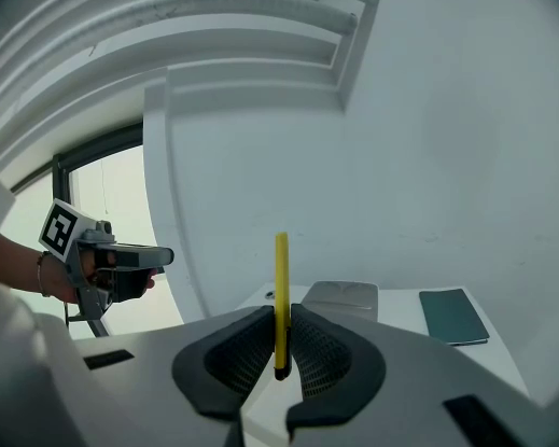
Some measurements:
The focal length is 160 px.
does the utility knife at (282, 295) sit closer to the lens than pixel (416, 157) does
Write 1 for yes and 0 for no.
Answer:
1
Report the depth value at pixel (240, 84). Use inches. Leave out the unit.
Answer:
26.3
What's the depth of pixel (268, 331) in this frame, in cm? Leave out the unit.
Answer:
9.6
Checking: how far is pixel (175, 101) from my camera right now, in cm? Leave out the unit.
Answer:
59.3
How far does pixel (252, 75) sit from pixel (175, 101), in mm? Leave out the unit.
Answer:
411
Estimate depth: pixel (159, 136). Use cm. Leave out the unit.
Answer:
56.3
